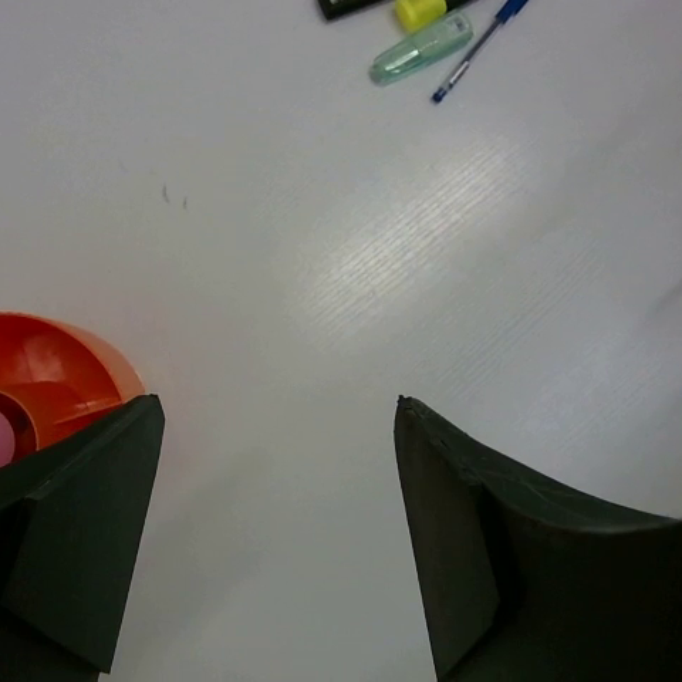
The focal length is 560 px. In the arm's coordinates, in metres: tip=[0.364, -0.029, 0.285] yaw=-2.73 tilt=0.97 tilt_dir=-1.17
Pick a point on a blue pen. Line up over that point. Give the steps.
Blue pen: pixel (445, 88)
Going straight down, the gripper lands at: (285, 401)
Offset right in the picture ≈ 0.128 m
Offset up in the picture ≈ 0.243 m
Picture right, in the arm's axes = (cos(yaw), sin(yaw)) = (cos(-2.73), sin(-2.73)) = (-0.916, -0.400)
Picture up, in the arm's axes = (-sin(yaw), cos(yaw)) = (0.400, -0.916)
Move = offset right × picture right + offset up × picture up = 0.128 × (-0.916, -0.400) + 0.243 × (0.400, -0.916) = (-0.020, -0.274) m
Target = tip + move = (0.364, -0.029) + (-0.020, -0.274) = (0.344, -0.303) m
Distance to move = √((-0.020)² + (-0.274)²) = 0.275 m
Already lined up (within 0.02 m)? 0.275 ≥ 0.02, so no
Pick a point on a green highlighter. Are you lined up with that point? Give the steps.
Green highlighter: pixel (449, 34)
Going straight down, the gripper lands at: (285, 401)
Offset right in the picture ≈ 0.130 m
Offset up in the picture ≈ 0.283 m
Picture right, in the arm's axes = (cos(yaw), sin(yaw)) = (cos(-2.73), sin(-2.73)) = (-0.916, -0.400)
Picture up, in the arm's axes = (-sin(yaw), cos(yaw)) = (0.400, -0.916)
Move = offset right × picture right + offset up × picture up = 0.130 × (-0.916, -0.400) + 0.283 × (0.400, -0.916) = (-0.006, -0.311) m
Target = tip + move = (0.364, -0.029) + (-0.006, -0.311) = (0.358, -0.340) m
Distance to move = √((-0.006)² + (-0.311)²) = 0.311 m
Lined up (within 0.02 m)? 0.311 ≥ 0.02, so no
